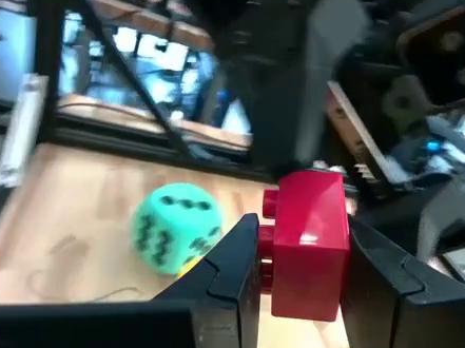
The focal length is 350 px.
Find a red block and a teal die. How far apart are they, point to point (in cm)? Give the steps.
Red block: pixel (309, 245), depth ≈ 8.5 cm
Teal die: pixel (176, 228), depth ≈ 38.0 cm
Gap in the image plane ≈ 12.0 cm
Depth gap = 38.0 - 8.5 = 29.5 cm
Distance = √(gap in the image plane² + depth gap²) = √(12.0² + 29.5²) = 31.8 cm
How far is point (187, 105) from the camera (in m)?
2.251
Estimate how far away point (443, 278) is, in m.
0.065
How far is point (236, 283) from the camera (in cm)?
6.5
